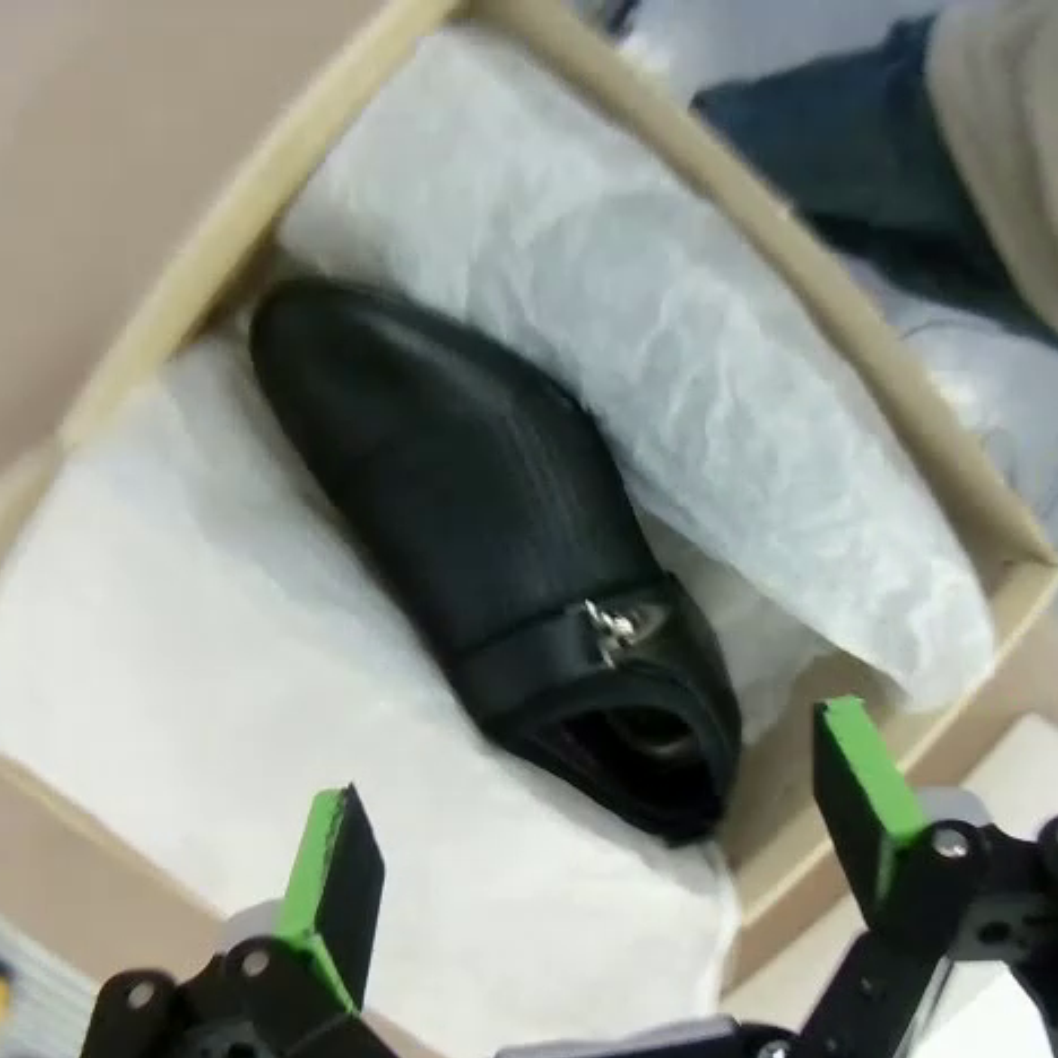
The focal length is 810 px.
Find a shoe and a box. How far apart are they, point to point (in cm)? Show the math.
Shoe: pixel (489, 577), depth ≈ 27.1 cm
Box: pixel (157, 337), depth ≈ 24.8 cm
Gap across the image ≈ 13.5 cm
Depth gap = 27.1 - 24.8 = 2.3 cm
Total distance = √(gap across the image² + depth gap²) = √(13.5² + 2.3²) = 13.7 cm
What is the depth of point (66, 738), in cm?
29.7
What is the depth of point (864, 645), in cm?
29.1
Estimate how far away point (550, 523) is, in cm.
26.6
